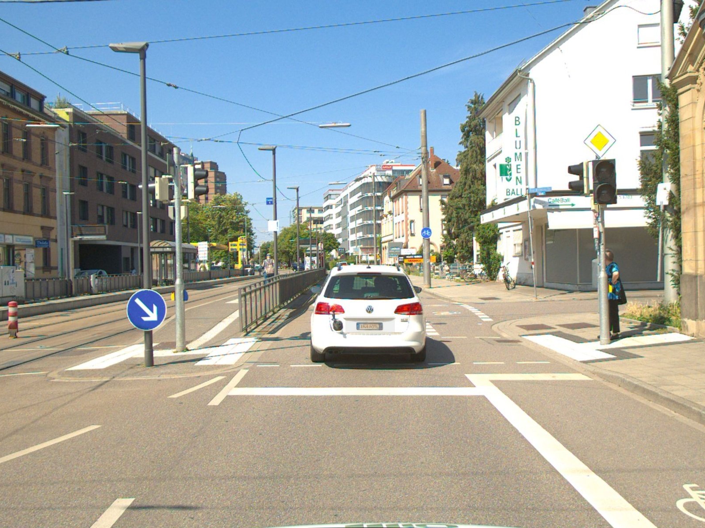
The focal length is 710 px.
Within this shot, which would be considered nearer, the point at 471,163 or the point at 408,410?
the point at 408,410

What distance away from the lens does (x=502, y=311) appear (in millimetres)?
19984

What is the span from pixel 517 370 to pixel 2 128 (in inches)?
1879

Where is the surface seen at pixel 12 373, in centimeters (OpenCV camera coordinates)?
(-535, 164, 1130)

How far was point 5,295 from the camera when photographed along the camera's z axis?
2701 centimetres

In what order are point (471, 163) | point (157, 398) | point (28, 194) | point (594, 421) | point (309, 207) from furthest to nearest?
point (471, 163) > point (28, 194) > point (309, 207) > point (157, 398) > point (594, 421)

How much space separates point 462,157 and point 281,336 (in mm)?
53713

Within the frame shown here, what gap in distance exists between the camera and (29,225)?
52389 mm

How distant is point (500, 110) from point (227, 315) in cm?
2621

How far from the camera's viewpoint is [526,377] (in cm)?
932

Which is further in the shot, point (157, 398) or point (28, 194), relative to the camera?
point (28, 194)

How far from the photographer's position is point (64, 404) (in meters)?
8.12

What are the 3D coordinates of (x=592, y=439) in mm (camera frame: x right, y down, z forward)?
(2099, 1459, 6186)

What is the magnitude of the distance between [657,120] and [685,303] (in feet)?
15.3

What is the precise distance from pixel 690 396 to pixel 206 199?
352 inches

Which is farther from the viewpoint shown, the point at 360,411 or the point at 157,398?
the point at 157,398

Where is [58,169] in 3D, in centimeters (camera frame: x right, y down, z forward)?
(-2382, -734, 5808)

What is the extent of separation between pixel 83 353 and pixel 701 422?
10687 millimetres

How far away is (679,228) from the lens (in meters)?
12.8

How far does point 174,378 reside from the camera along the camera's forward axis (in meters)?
9.56

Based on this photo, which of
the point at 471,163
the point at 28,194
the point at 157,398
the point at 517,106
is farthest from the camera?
the point at 471,163

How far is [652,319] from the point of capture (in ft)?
46.3

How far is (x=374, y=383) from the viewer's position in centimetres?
913
